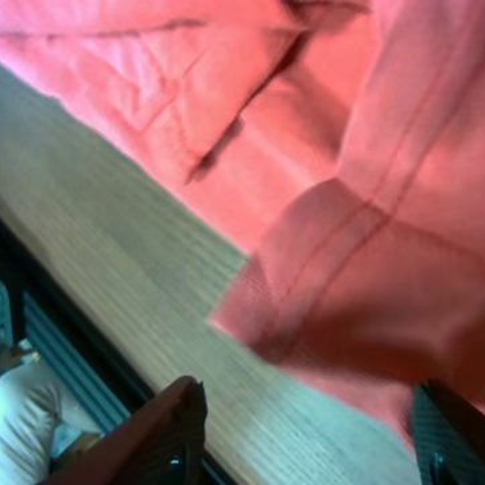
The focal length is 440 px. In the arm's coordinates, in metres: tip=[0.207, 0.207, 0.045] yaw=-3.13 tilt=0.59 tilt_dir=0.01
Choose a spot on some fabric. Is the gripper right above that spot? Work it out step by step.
Fabric: at (474, 148)
Going straight down, the gripper lands at: (375, 325)
Error right in the image ≈ 0.016 m
Error up in the image ≈ 0.049 m
Image right, in the arm's axes = (cos(yaw), sin(yaw)) = (cos(-3.13), sin(-3.13)) = (-1.000, -0.012)
Image up, in the arm's axes = (-sin(yaw), cos(yaw)) = (0.012, -1.000)
Move = error right × image right + error up × image up = 0.016 × (-1.000, -0.012) + 0.049 × (0.012, -1.000) = (-0.015, -0.049) m
Goal = tip + move = (0.207, 0.207) + (-0.015, -0.049) = (0.192, 0.158) m
Length of the move = √((-0.015)² + (-0.049)²) = 0.051 m
Lined up (within 0.02 m)? 0.051 ≥ 0.02, so no
